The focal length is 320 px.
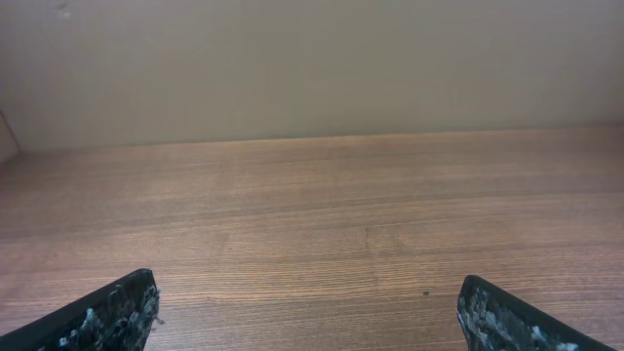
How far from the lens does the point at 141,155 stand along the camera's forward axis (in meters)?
0.584

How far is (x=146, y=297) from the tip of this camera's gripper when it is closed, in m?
0.047

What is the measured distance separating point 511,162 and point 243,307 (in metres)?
0.472

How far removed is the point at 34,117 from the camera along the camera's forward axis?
59.8cm

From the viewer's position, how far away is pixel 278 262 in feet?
1.111

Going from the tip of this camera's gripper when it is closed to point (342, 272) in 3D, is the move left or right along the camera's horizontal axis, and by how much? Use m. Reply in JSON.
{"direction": "right", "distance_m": 0.032}

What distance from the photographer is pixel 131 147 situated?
2.024 ft

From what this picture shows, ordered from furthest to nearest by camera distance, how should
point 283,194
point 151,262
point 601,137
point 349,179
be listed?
point 601,137, point 349,179, point 283,194, point 151,262

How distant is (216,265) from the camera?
33.8cm

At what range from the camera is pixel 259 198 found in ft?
1.467

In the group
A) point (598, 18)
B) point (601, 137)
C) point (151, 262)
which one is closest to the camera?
point (151, 262)

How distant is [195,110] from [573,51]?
0.714 metres

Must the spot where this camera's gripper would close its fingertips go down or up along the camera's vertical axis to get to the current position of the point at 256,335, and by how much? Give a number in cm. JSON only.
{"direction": "down", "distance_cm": 10.1}

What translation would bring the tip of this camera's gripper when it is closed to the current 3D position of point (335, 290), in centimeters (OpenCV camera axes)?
(2.3, 7.6, 20.9)

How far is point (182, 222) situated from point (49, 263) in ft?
0.473

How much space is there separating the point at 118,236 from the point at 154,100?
0.305 m

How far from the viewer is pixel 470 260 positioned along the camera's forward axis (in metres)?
0.331

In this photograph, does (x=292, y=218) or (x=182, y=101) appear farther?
(x=182, y=101)

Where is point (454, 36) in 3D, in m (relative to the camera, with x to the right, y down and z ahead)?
(0.252, -0.248, 0.557)

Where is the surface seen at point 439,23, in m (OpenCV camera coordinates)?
(0.220, -0.265, 0.545)

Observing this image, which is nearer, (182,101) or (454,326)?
(454,326)

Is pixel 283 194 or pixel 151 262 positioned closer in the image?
pixel 151 262

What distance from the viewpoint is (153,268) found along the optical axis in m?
0.337

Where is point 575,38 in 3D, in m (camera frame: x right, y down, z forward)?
(0.475, -0.249, 0.565)

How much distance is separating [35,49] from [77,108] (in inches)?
4.34

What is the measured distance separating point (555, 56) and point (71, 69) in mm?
881

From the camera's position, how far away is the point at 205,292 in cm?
30.6
